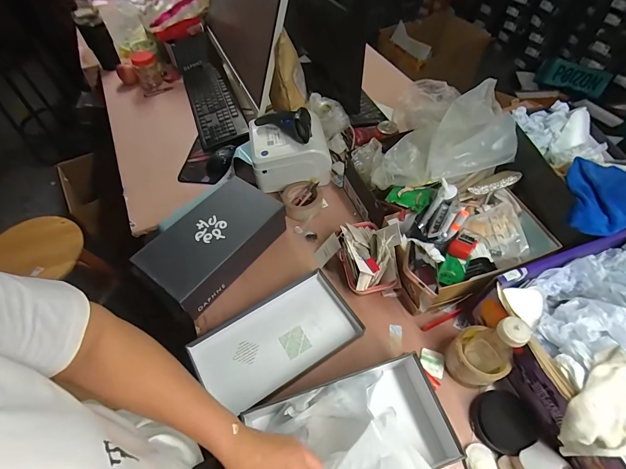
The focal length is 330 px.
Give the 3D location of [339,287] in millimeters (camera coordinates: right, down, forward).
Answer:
(58, 117, 714)

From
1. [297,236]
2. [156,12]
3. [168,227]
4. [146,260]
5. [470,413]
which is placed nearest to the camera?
[470,413]

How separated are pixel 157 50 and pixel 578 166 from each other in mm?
1288

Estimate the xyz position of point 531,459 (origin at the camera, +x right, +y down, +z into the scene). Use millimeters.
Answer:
(328, 338, 490)

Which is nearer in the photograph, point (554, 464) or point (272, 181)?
point (554, 464)

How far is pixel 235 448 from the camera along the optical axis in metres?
0.37

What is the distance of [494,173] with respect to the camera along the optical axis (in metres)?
0.75

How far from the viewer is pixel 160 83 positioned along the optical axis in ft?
3.66

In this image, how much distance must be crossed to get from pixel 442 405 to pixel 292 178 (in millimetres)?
584

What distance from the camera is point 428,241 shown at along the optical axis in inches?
26.28

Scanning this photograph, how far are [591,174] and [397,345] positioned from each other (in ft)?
1.53

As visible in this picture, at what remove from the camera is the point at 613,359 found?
1.505 ft

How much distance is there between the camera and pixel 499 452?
1.707ft

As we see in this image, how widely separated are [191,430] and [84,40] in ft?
4.13

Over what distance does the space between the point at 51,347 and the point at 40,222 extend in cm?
93.2

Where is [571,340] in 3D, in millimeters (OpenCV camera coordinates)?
(395, 163, 501)

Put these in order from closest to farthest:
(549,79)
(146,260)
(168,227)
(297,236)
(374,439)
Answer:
1. (374,439)
2. (146,260)
3. (168,227)
4. (297,236)
5. (549,79)

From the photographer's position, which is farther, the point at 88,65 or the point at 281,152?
the point at 88,65

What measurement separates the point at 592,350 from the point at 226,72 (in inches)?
44.05

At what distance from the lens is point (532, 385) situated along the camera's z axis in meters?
0.53

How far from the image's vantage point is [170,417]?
1.198 ft

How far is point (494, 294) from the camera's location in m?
0.56

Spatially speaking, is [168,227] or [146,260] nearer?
[146,260]
